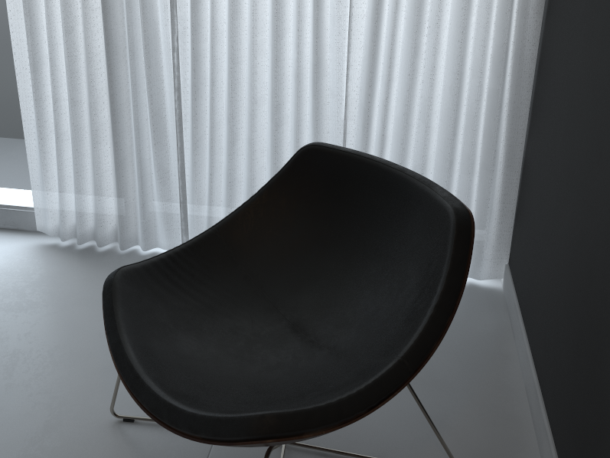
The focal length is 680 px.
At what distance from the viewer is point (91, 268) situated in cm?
261

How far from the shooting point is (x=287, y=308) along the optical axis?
6.06 feet

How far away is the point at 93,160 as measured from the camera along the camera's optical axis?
8.39 ft

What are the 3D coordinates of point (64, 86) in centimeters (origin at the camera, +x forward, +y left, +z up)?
(249, 90, 53)

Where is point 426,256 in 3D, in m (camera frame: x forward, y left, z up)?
(1.64, -0.29, -0.06)

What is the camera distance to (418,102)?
2.31m

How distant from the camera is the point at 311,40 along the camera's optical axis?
2.26 metres

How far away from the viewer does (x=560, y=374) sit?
5.63 feet

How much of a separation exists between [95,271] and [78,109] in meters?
0.61

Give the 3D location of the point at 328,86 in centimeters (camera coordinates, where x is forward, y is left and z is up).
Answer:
(233, -8, 50)

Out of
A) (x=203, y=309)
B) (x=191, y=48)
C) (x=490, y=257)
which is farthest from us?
(x=490, y=257)

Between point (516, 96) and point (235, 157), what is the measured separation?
101cm

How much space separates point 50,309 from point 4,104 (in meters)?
0.88

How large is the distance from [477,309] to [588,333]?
0.92 m

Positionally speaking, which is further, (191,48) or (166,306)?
(191,48)

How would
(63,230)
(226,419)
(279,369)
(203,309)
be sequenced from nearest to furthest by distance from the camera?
(226,419), (279,369), (203,309), (63,230)

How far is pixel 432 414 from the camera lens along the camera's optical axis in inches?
77.6

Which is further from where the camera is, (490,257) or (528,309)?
(490,257)

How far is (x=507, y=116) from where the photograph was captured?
228 cm

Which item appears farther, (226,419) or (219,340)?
(219,340)

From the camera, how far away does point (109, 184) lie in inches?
104

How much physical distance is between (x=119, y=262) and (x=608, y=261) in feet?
6.05

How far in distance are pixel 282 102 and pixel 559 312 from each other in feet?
3.77
